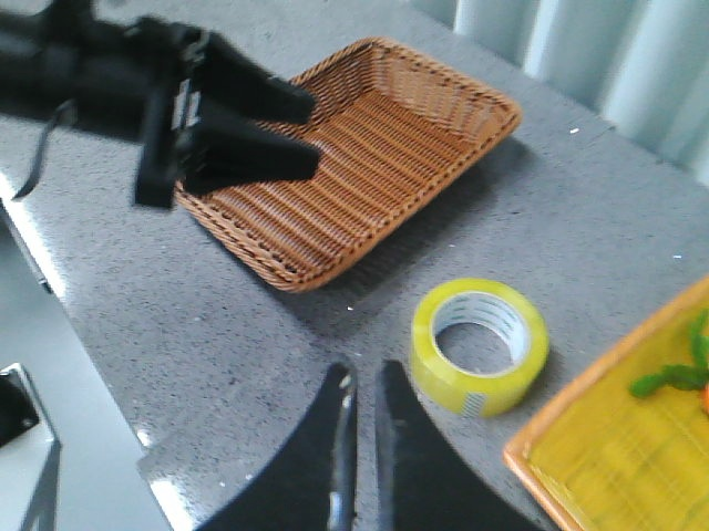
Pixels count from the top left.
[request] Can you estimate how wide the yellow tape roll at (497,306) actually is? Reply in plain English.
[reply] Around 4.3 in across.
